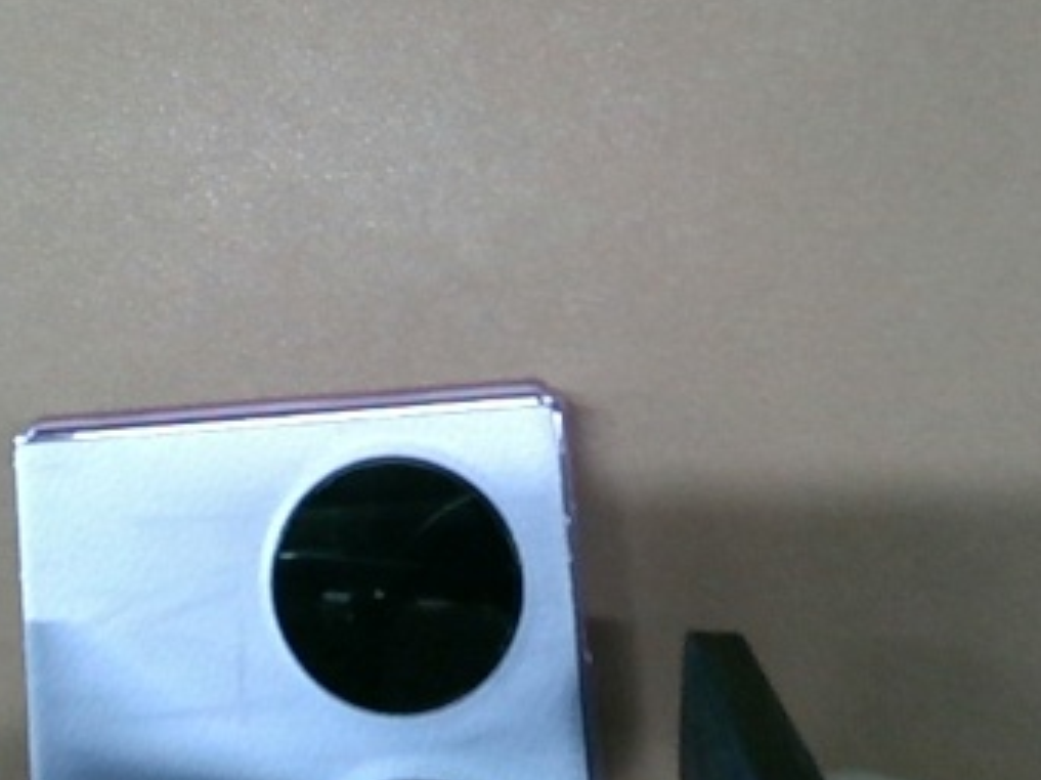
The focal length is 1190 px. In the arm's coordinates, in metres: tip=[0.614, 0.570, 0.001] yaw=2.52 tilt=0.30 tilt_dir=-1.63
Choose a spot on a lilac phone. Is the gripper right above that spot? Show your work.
Lilac phone: pixel (308, 689)
Going straight down, the gripper lands at: (344, 661)
Error right in the picture ≈ 0.000 m
Error up in the picture ≈ 0.001 m
Picture right, in the arm's axes = (cos(yaw), sin(yaw)) = (cos(2.52), sin(2.52)) = (-0.813, 0.582)
Picture up, in the arm's axes = (-sin(yaw), cos(yaw)) = (-0.582, -0.813)
Move = error right * picture right + error up * picture up = 0.000 * (-0.813, 0.582) + 0.001 * (-0.582, -0.813) = (-0.001, -0.001) m
New position = tip + move = (0.614, 0.570) + (-0.001, -0.001) = (0.613, 0.569) m
Distance to move = sqrt((-0.001)^2 + (-0.001)^2) = 0.001 m
Lined up (within 0.02 m)? 0.001 < 0.02, so yes
